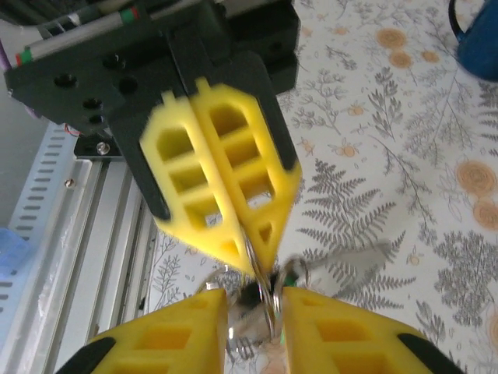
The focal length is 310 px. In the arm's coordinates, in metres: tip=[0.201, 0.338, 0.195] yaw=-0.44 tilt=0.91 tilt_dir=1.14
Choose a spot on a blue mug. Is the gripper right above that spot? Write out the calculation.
Blue mug: pixel (478, 47)
Going straight down, the gripper lands at: (256, 328)
Gap right in the picture ~ 0.262 m
Gap up in the picture ~ 0.285 m
Picture right, in the arm's axes = (cos(yaw), sin(yaw)) = (cos(-0.44), sin(-0.44)) = (0.905, -0.426)
Picture up, in the arm's axes = (-sin(yaw), cos(yaw)) = (0.426, 0.905)
Move = gap right * picture right + gap up * picture up = 0.262 * (0.905, -0.426) + 0.285 * (0.426, 0.905) = (0.359, 0.146) m
Goal = tip + move = (0.201, 0.338) + (0.359, 0.146) = (0.560, 0.484) m
Distance to move = sqrt(0.359**2 + 0.146**2) = 0.388 m
Lined up (within 0.02 m)? 0.388 >= 0.02, so no
